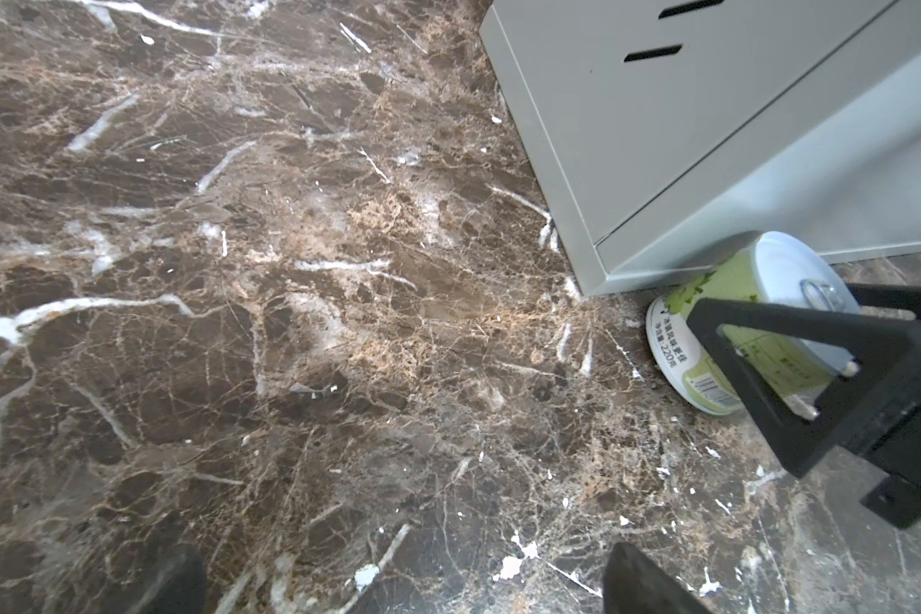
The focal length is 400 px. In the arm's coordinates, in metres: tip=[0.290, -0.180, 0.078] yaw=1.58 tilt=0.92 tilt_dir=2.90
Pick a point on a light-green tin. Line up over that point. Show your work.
Light-green tin: at (791, 266)
Spot straight below the gripper: (341, 556)
Offset right in the image ≈ 0.211 m
Offset up in the image ≈ 0.122 m
Image right, in the arm's axes = (cos(yaw), sin(yaw)) = (cos(1.58), sin(1.58)) = (-0.009, 1.000)
Image up, in the arm's axes = (-sin(yaw), cos(yaw)) = (-1.000, -0.009)
Move = offset right * image right + offset up * image up = 0.211 * (-0.009, 1.000) + 0.122 * (-1.000, -0.009) = (-0.124, 0.210) m
New position = tip + move = (0.290, -0.180) + (-0.124, 0.210) = (0.166, 0.030) m
Length of the move = sqrt((-0.124)^2 + 0.210^2) = 0.244 m
Lined up before moving (within 0.02 m)? 0.244 >= 0.02, so no
